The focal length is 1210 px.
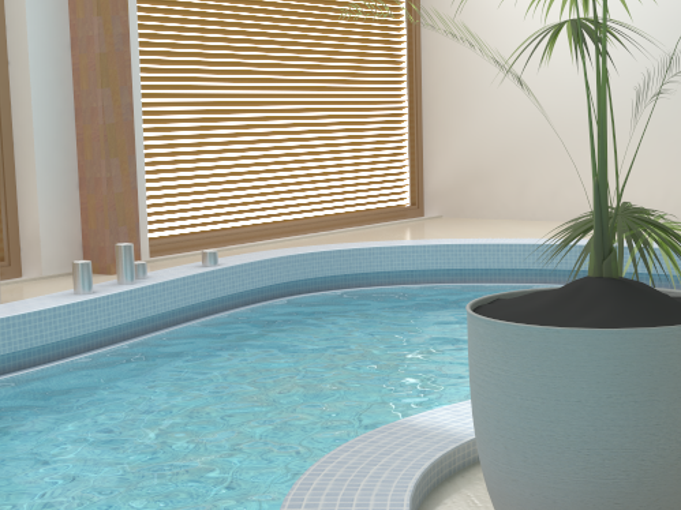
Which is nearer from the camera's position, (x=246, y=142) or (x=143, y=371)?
(x=143, y=371)

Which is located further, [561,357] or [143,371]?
[143,371]

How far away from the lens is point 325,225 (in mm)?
11723

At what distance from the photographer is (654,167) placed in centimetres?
1147

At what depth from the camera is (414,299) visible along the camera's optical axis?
29.6ft

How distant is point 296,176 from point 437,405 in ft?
20.6

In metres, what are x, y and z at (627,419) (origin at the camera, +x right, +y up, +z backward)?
(0.64, -0.36, -2.65)

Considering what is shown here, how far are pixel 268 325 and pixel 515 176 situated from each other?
199 inches

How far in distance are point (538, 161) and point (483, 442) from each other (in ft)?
31.4

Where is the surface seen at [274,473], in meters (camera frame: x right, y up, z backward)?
(-0.25, -0.85, -4.71)

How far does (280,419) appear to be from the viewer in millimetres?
5555

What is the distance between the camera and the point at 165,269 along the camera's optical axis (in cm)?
848

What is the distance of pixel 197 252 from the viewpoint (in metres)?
9.97

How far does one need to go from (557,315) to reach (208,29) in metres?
8.21

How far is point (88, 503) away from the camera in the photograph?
4419 millimetres

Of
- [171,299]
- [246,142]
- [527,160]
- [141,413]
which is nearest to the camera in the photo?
[141,413]

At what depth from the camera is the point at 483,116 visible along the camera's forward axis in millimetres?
12541

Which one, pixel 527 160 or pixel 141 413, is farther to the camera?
pixel 527 160

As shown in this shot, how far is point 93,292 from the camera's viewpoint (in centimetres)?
744

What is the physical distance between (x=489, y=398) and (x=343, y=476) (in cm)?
81

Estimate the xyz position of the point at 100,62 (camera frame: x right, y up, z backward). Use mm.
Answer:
(-1694, 1364, -8693)

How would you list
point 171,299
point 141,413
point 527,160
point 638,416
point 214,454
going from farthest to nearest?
point 527,160 → point 171,299 → point 141,413 → point 214,454 → point 638,416

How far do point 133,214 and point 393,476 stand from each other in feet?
19.1
